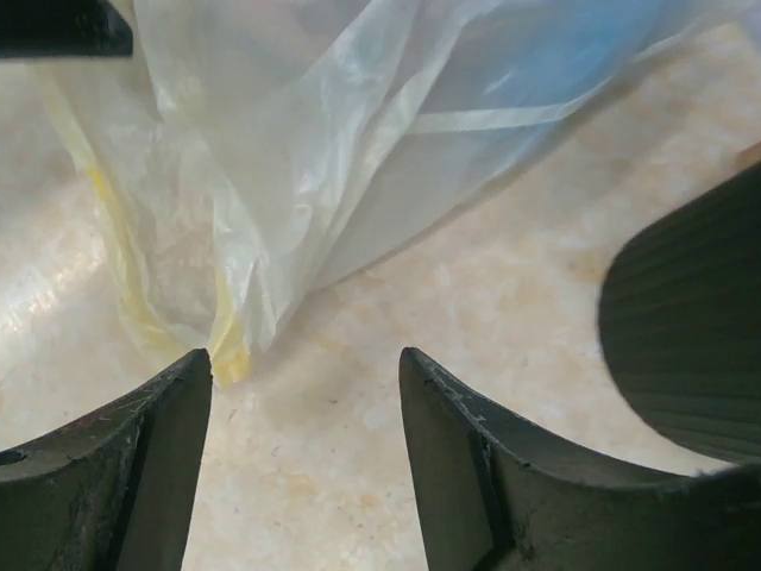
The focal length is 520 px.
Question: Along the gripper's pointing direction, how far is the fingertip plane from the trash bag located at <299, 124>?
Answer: around 158mm

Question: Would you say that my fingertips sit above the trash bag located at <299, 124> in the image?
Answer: no

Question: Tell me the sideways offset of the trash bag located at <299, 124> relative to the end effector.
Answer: left: 6mm

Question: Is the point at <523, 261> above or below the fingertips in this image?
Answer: above

